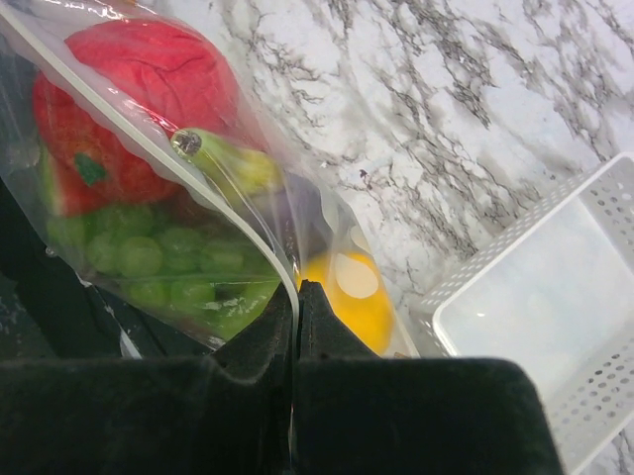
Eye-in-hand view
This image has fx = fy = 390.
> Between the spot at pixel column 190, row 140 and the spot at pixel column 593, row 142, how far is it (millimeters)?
556 mm
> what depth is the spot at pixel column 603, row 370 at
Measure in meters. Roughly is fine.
0.44 m
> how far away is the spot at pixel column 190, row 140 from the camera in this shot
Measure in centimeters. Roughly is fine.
11 cm
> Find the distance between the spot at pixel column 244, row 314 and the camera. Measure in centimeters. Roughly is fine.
16 cm
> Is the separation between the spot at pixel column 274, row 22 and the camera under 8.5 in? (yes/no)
No
